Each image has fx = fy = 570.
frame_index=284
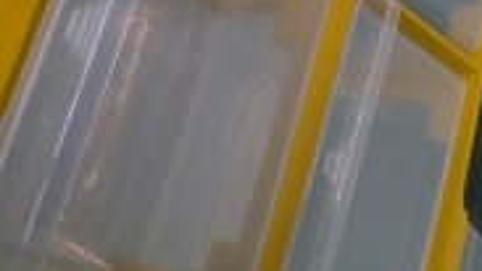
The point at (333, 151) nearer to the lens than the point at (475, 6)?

yes

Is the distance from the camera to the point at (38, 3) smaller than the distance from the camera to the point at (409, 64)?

yes

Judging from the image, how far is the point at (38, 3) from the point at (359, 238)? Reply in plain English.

From the point at (38, 3) to the point at (359, 238) it is 5.4 inches.

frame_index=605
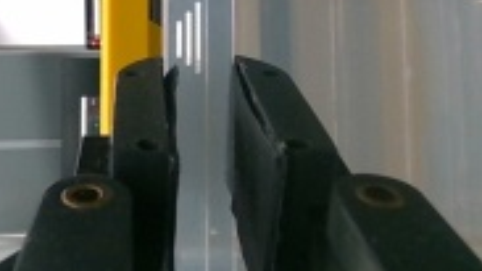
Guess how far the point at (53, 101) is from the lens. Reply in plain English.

The point at (53, 101) has a depth from the camera of 76.5 inches.

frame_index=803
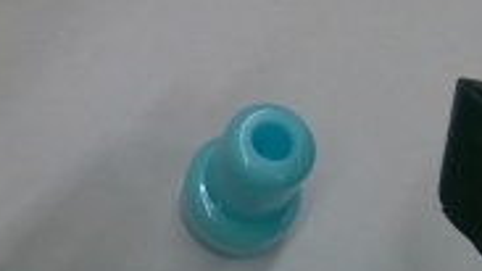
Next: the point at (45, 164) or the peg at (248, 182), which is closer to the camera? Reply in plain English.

Between the peg at (248, 182) and the point at (45, 164), the nearer to the camera turns out to be the peg at (248, 182).

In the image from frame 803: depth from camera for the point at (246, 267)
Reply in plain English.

The camera is separated from the point at (246, 267) by 5.5 inches.

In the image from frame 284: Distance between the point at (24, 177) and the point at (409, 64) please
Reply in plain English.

Measured point to point, the point at (24, 177) and the point at (409, 64) are 6.0 inches apart.

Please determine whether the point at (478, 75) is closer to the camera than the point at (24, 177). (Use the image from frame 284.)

no

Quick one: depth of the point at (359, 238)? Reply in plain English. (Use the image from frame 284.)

In camera coordinates, the point at (359, 238) has a depth of 8.1 inches.

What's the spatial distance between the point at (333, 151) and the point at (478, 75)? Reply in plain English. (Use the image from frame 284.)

The segment joining the point at (333, 151) and the point at (478, 75) has a length of 3.7 inches.

